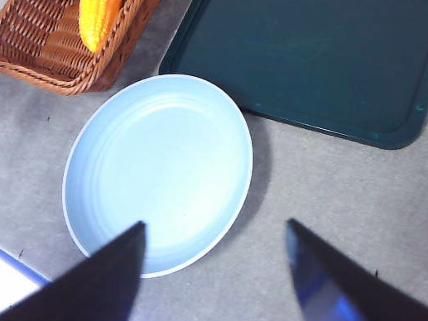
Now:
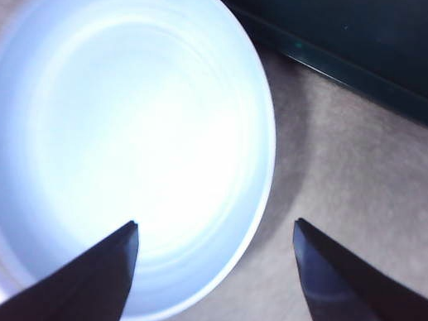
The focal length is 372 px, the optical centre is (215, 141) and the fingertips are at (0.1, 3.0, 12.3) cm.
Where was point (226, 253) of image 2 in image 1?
[224, 224]
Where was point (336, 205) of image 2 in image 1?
[291, 183]
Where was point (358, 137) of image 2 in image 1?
[296, 145]
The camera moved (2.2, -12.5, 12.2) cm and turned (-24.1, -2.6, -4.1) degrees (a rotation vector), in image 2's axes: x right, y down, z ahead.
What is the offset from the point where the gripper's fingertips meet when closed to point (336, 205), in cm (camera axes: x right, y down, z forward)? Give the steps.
Same point in image 1: (291, 183)
Lens distortion: small
With the camera's turn undone = (291, 183) rotated by (24.1, 2.6, 4.1) degrees = (315, 29)
Disparity in y = 29 - 205 = -176 px
Pixels from centre = 29 - 141 = -112 px
Depth = (focal length × move down - pixels from centre × move ahead) / disparity = (372 × (-12.5) - (-112) × 12.2) / (-176) = (-4650 - (-1366.4)) / (-176) = -3283.6 / (-176) = 18.7 cm
Right of the camera = (x - centre x) × depth / focal length = (336 - 215) × 18.7 / 372 = 6.1 cm
Down from the camera = (y - centre y) × depth / focal length = (205 - 141) × 18.7 / 372 = 3.2 cm
Offset = (right, down, depth) - fingertips = (6.1, 3.2, 18.7) - (0.1, 3.0, 12.3) = (6.0, 0.2, 6.4) cm
If I closed now, would that point be between the fingertips? no
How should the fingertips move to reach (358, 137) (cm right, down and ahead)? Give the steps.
Same point in image 1: (296, 145)
Lens distortion: small
With the camera's turn undone = (296, 145) rotated by (24.1, 2.6, 4.1) degrees = (327, -14)
Disparity in y = -14 - 137 = -151 px
Pixels from centre = -14 - 141 = -155 px
Depth = (focal length × move down - pixels from centre × move ahead) / disparity = (372 × (-12.5) - (-155) × 12.2) / (-151) = (-4650 - (-1891)) / (-151) = -2759 / (-151) = 18.3 cm
Right of the camera = (x - centre x) × depth / focal length = (358 - 215) × 18.3 / 372 = 7.0 cm
Down from the camera = (y - centre y) × depth / focal length = (137 - 141) × 18.3 / 372 = -0.2 cm
Offset = (right, down, depth) - fingertips = (7.0, -0.2, 18.3) - (0.1, 3.0, 12.3) = (6.9, -3.2, 6.0) cm
If I closed now, would that point be between the fingertips? no
